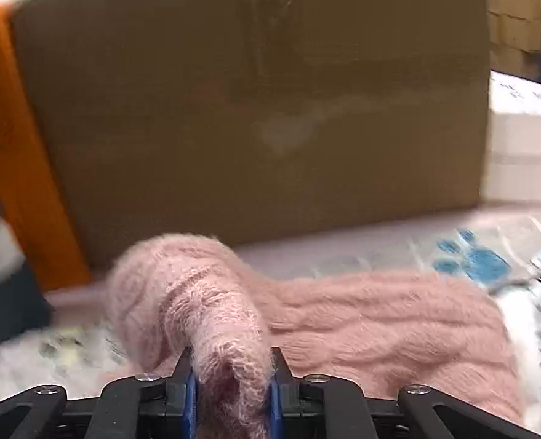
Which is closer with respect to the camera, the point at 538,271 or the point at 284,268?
the point at 538,271

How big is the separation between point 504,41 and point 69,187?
2543 mm

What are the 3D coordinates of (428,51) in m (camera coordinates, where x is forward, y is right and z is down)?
(0.365, 0.138, -0.146)

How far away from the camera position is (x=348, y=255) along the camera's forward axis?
1.344 feet

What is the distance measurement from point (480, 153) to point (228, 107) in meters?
0.247

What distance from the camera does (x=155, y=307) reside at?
0.146 m

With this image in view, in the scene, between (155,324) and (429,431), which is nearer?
(429,431)

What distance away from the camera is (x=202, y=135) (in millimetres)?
383

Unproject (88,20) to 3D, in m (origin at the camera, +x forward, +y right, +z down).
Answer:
(0.321, -0.140, -0.161)

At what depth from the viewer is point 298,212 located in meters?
0.434

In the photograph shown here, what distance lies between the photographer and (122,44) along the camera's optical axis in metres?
0.336

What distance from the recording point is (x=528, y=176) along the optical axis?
44.5 cm

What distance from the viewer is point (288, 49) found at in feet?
1.166

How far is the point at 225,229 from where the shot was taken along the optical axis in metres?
0.434

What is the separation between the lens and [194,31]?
1.113ft

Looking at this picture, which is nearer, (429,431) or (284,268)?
(429,431)

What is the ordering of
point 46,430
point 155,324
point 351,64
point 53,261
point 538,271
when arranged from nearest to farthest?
point 46,430, point 155,324, point 538,271, point 351,64, point 53,261

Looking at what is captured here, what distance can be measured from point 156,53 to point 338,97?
154 mm

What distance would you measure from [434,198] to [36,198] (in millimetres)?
379

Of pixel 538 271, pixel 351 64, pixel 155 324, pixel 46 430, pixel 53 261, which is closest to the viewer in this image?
pixel 46 430

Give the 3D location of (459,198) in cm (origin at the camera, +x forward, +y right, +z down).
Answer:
(44.4, 19.4, -2.4)

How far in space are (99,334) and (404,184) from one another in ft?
1.002

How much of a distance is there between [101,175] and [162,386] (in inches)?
12.91
